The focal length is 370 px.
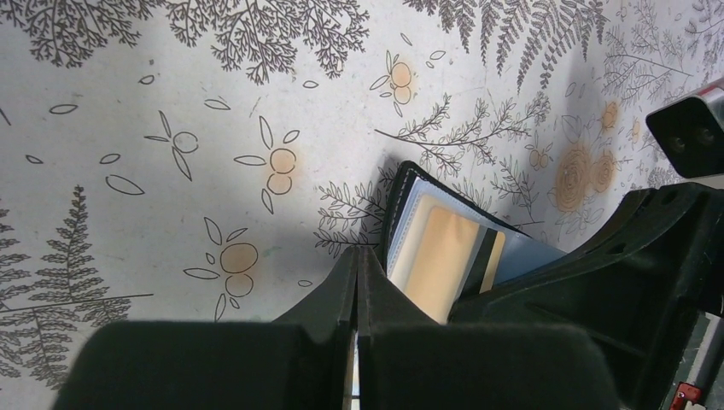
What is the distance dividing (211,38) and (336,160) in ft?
0.19

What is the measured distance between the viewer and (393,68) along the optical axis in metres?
0.15

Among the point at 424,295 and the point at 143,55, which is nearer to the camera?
the point at 143,55

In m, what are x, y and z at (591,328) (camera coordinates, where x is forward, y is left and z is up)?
(0.166, -0.104, -0.055)

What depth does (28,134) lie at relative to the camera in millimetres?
91

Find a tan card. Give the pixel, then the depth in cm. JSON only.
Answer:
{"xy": [435, 256], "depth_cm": 16.9}

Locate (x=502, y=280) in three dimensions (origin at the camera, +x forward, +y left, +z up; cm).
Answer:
(19.0, -7.2, -3.7)

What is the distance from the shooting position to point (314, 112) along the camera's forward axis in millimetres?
131

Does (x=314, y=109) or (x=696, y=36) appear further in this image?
(x=696, y=36)

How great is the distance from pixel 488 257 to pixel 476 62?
0.309ft

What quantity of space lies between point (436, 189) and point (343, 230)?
4.5 centimetres

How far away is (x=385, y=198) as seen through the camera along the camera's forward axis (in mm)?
156

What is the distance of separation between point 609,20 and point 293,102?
0.22 metres

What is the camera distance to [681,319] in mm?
148

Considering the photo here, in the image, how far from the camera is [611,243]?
0.558 ft

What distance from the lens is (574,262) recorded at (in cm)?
17.3

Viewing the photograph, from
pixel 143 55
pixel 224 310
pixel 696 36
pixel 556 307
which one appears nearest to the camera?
pixel 143 55

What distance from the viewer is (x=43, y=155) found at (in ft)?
0.30
